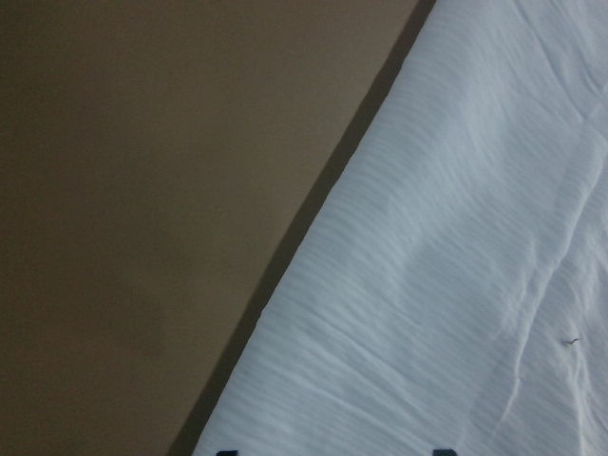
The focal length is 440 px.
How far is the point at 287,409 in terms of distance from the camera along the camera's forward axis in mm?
221

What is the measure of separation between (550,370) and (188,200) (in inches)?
10.07

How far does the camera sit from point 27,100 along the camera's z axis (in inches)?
7.16

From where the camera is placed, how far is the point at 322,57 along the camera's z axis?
23.5 cm

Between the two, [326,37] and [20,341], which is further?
[326,37]

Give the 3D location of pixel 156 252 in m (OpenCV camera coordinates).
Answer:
(-0.067, 0.010, 0.199)

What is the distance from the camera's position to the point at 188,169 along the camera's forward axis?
0.206m

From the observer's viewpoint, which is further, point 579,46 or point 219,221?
point 579,46

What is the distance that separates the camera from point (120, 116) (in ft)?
0.642

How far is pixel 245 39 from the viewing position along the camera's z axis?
0.718 feet

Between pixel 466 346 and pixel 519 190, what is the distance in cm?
10.7

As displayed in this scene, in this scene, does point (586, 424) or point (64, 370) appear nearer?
point (64, 370)

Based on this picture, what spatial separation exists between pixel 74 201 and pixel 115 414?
0.093 meters

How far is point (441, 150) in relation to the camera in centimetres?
26.3

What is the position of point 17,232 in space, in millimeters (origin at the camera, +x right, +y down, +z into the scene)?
(-117, 1, 180)

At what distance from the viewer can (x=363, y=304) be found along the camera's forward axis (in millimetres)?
240

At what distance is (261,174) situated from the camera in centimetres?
22.0

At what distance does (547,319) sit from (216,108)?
0.812 ft

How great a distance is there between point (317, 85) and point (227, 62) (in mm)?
48

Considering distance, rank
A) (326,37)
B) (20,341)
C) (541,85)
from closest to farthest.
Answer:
(20,341), (326,37), (541,85)

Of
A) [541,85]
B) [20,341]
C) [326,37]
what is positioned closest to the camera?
[20,341]

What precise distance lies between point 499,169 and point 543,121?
5.2 cm

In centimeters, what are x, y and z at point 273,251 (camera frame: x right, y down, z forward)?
(-1.6, 1.0, 22.1)
